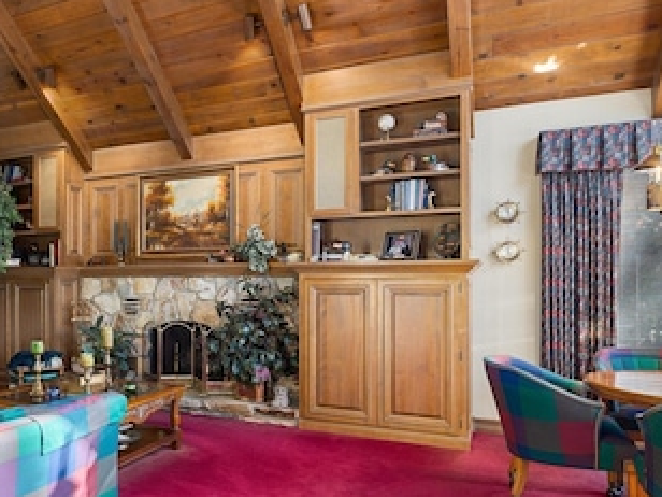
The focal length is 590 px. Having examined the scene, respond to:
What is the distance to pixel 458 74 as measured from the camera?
508 cm

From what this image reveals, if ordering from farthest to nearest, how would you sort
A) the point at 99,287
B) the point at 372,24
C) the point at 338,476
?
the point at 99,287 → the point at 372,24 → the point at 338,476

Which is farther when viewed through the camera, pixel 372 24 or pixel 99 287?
pixel 99 287

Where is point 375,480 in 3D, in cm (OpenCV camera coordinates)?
(26, 151, 392)

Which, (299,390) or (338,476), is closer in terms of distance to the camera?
(338,476)

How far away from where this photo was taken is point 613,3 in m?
4.89

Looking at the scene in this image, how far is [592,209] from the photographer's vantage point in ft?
17.2

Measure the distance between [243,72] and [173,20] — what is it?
79 centimetres

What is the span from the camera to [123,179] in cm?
646

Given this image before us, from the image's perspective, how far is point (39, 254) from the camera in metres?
6.45

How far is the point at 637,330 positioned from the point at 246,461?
10.6ft

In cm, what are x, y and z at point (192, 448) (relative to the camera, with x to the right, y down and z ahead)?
(-106, 153, 432)

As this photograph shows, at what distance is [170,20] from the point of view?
520cm

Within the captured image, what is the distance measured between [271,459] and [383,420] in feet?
3.73

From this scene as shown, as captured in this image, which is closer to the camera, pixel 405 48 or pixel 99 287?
pixel 405 48

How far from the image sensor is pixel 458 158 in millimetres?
5387

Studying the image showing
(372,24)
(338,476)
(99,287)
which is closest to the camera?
(338,476)

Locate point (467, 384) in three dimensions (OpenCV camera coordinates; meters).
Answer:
(0.99, 1.06, 4.88)

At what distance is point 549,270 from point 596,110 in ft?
4.29

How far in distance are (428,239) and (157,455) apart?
295 cm

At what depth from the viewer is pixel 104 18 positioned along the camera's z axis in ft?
17.2

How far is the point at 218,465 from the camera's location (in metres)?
3.96

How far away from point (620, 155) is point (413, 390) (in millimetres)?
2360
